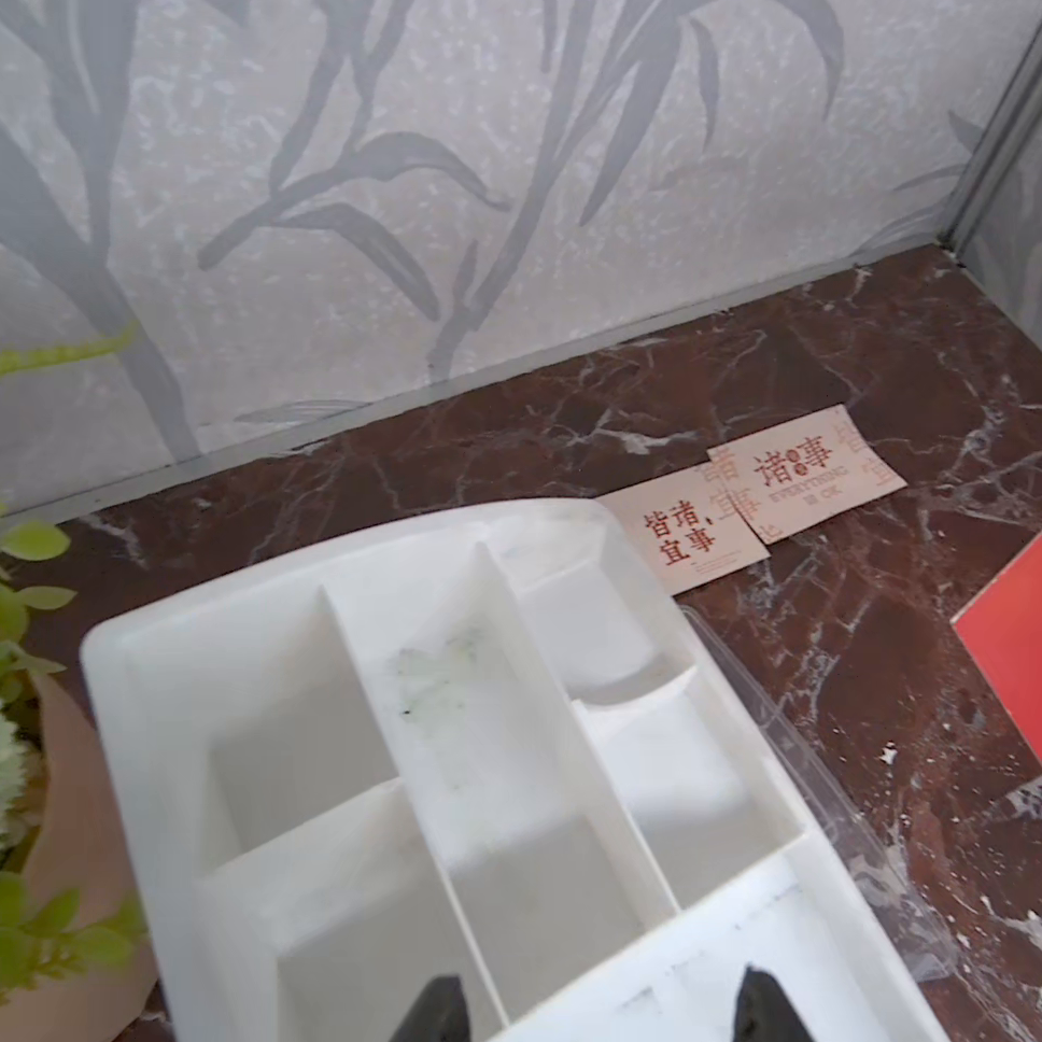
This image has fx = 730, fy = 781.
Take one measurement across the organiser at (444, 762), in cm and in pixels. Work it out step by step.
Actual size ≈ 17.9 cm
Opposite edges: (173, 1016), (833, 852)
Apparent size = √((833 − 173)² + (1016 − 852)²) = 680 px
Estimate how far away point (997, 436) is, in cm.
65.5
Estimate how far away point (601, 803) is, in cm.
22.2
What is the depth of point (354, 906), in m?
0.22
